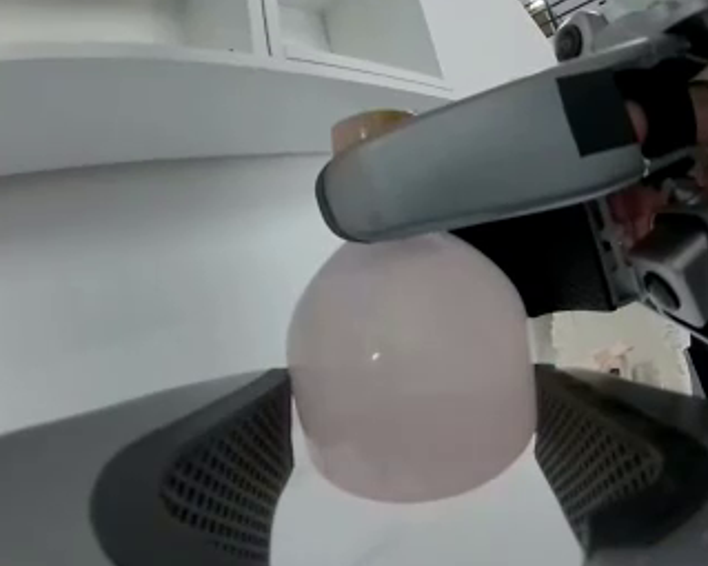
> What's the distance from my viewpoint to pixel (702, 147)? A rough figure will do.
6 cm
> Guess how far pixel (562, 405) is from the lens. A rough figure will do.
7 cm
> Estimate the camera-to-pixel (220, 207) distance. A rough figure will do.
49 cm
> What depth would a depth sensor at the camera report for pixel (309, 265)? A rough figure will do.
58 cm
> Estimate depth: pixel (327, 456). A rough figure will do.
9 cm
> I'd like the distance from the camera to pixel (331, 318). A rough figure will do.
8 cm
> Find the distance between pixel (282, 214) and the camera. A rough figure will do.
55 cm
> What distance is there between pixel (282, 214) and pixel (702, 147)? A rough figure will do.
54 cm
